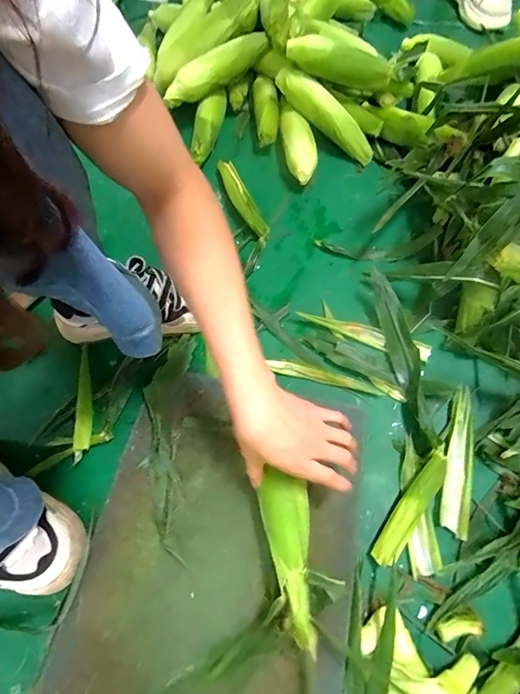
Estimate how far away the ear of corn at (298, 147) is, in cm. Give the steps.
Edge pixels: (283, 97), (302, 186)
Actual span ~ 17.1 cm
Span in the image = sqrt((302 - 283)**2 + (186 - 97)**2) = 91 px
Focal length ~ 380 px
Depth = focal length * actual span / span in the image = 380 * 17.1 / 91 = 71.4 cm
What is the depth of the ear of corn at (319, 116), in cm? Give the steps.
Edge pixels: (278, 71), (373, 154)
Actual span ~ 23.9 cm
Span in the image = sqrt((373 - 278)**2 + (154 - 71)**2) = 126 px
Depth = focal length * actual span / span in the image = 380 * 23.9 / 126 = 72.1 cm
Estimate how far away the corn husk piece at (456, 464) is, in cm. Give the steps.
Edge pixels: (467, 388), (452, 533)
Actual span ~ 19.3 cm
Span in the image = sqrt((467 - 452)**2 + (533 - 388)**2) = 146 px
Depth = focal length * actual span / span in the image = 380 * 19.3 / 146 = 50.2 cm
